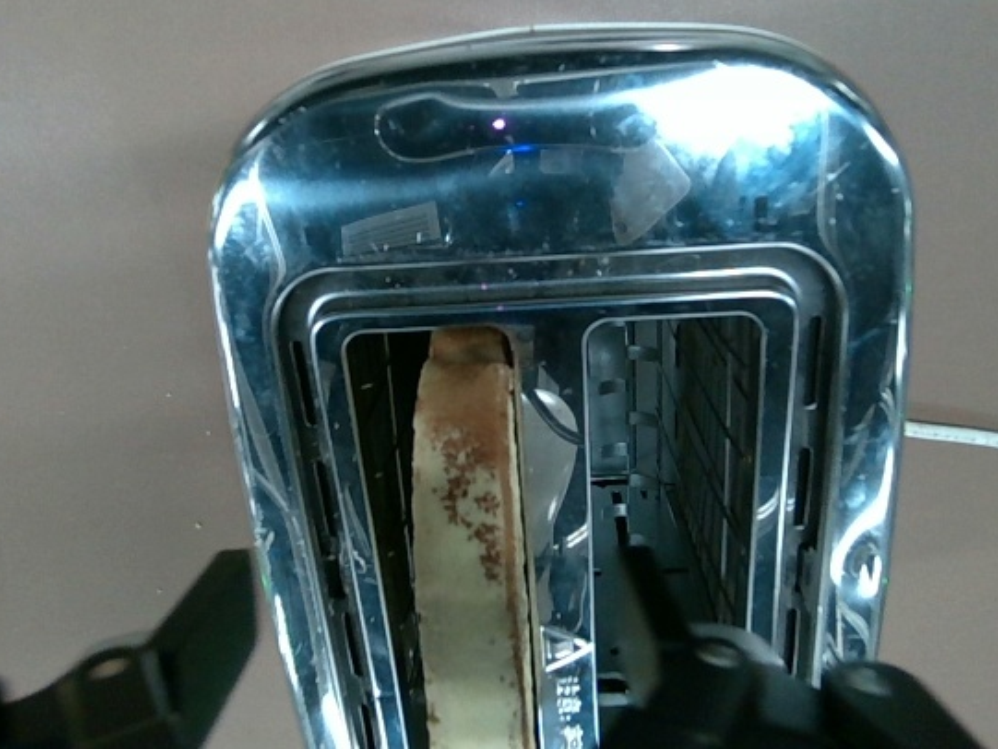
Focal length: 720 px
Question: What's the straight-line gap from fingertip to the toaster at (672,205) in millimetres? Return JSON.
Answer: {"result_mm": 96}

